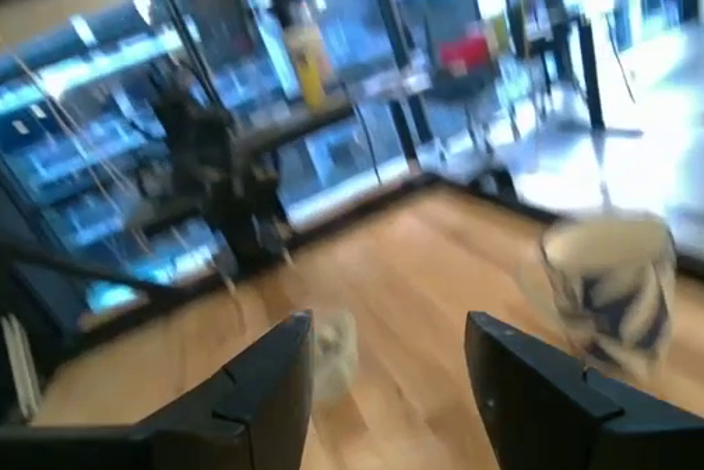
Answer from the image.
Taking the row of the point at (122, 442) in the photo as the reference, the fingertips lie above it.
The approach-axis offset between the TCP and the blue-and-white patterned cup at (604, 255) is 20.9 centimeters.
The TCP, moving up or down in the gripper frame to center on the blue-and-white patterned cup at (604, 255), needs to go 6.2 centimeters down.
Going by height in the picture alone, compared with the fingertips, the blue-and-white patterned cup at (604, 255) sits higher.
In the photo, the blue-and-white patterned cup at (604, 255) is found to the right of the gripper.
